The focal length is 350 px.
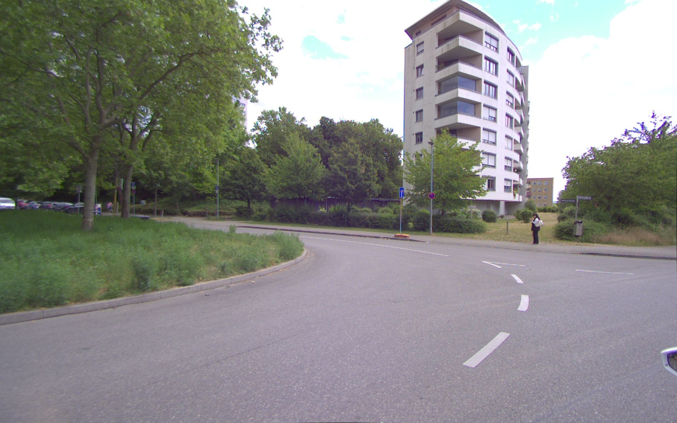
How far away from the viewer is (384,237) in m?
20.7

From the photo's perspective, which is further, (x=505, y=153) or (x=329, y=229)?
(x=505, y=153)

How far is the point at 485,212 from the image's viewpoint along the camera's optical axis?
36815 mm

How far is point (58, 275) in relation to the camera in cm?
515

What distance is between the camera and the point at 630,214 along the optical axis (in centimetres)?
2520

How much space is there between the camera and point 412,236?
20767 millimetres

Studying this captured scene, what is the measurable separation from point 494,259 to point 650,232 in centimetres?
1944

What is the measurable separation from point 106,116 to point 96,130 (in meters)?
0.78

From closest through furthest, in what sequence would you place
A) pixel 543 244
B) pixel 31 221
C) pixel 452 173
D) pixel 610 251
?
1. pixel 31 221
2. pixel 610 251
3. pixel 543 244
4. pixel 452 173

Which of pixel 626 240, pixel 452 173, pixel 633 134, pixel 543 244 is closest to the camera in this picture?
pixel 543 244

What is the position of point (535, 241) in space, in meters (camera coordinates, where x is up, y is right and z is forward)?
(-1.46, 10.90, 19.43)

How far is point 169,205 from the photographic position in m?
43.1

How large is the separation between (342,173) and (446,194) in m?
8.45

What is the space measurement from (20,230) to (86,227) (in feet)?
6.36

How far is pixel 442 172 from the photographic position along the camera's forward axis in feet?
75.0

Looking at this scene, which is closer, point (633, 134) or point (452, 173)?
point (452, 173)

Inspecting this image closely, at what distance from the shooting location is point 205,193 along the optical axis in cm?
4832

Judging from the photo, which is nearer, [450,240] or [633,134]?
[450,240]

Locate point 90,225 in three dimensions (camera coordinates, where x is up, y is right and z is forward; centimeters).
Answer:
(-41, -969, 1344)

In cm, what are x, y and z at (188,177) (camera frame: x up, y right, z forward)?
(433, -1907, 4328)

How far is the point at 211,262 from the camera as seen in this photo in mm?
8303

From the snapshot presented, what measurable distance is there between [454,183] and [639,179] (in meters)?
11.5

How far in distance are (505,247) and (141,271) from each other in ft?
52.8
